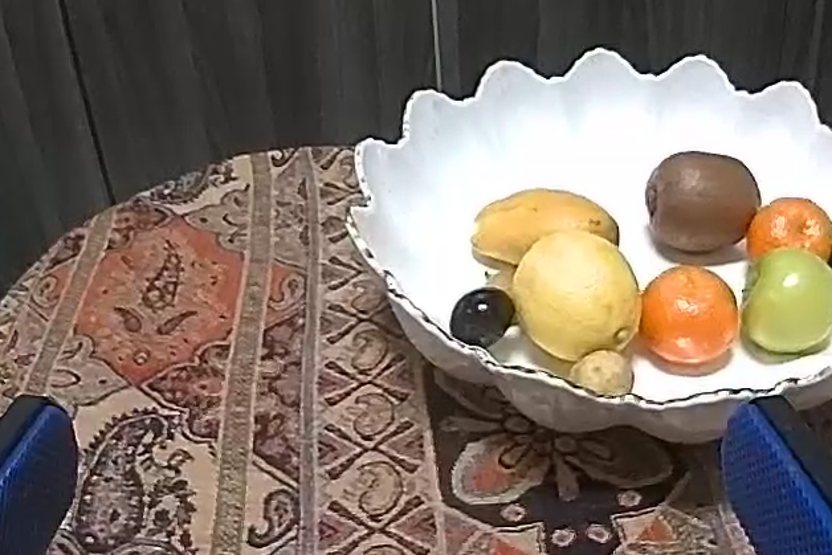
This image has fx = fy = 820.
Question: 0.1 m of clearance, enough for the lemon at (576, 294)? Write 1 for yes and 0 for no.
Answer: 1

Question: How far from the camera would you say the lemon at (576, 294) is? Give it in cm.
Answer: 33 cm

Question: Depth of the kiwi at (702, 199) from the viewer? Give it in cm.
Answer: 39 cm

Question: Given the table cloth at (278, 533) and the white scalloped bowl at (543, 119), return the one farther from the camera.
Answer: the white scalloped bowl

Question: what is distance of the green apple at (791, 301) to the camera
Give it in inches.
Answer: 13 in

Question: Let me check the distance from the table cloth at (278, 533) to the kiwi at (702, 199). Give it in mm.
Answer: 253 mm

